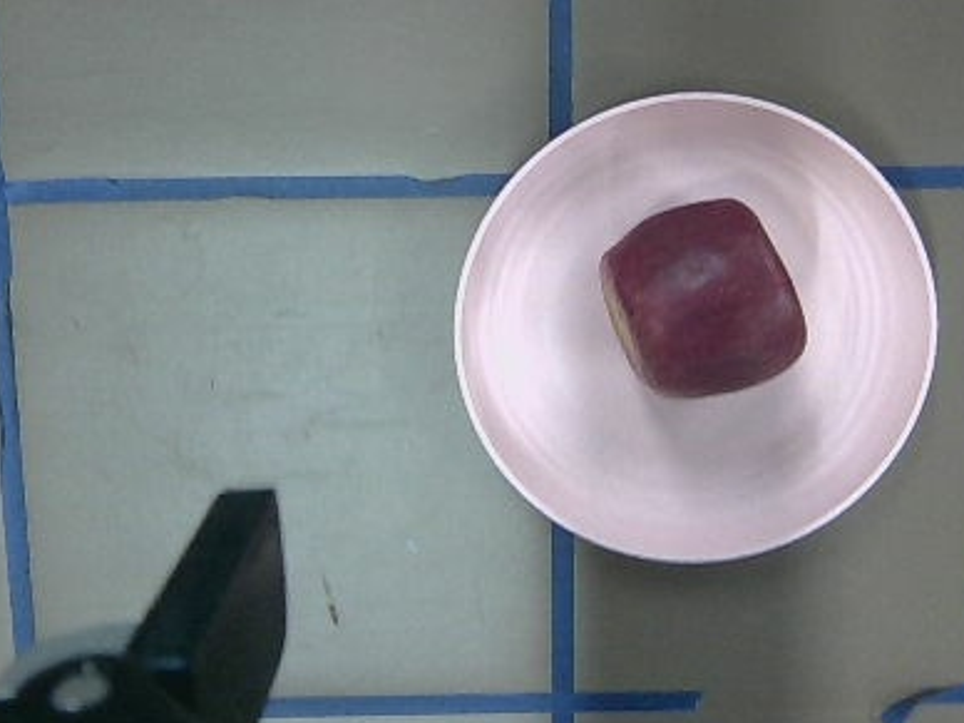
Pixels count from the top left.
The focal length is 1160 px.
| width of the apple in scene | 6.5 cm |
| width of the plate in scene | 19.6 cm |
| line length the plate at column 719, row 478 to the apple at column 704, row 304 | 11.8 cm |
